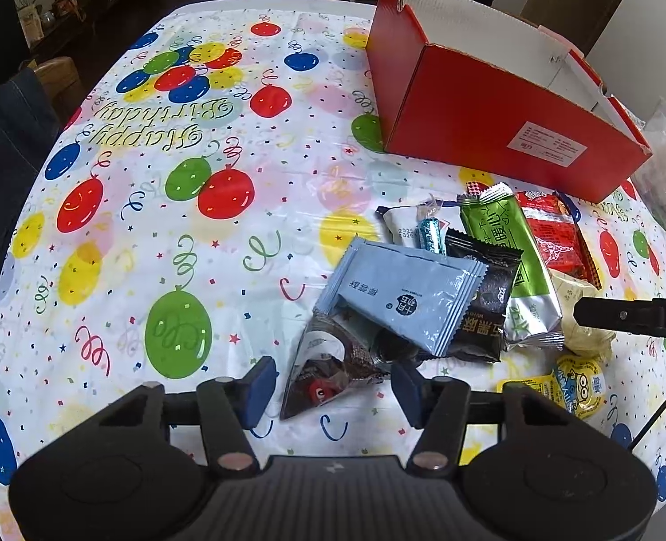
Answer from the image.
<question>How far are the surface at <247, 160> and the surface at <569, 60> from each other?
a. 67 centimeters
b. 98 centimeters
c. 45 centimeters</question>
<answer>c</answer>
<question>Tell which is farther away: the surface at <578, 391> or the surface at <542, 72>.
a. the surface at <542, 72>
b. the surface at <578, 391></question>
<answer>a</answer>
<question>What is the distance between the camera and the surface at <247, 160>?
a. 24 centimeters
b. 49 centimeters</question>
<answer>a</answer>
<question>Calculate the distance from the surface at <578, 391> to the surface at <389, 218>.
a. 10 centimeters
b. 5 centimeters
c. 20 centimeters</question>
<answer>c</answer>
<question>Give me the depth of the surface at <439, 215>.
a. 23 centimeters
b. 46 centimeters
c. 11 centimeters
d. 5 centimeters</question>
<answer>a</answer>
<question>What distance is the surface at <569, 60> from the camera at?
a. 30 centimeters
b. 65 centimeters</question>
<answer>a</answer>
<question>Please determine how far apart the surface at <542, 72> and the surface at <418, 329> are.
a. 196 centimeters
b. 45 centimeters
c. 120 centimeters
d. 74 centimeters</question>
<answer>b</answer>
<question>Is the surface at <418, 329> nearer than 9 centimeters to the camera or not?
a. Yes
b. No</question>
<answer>b</answer>
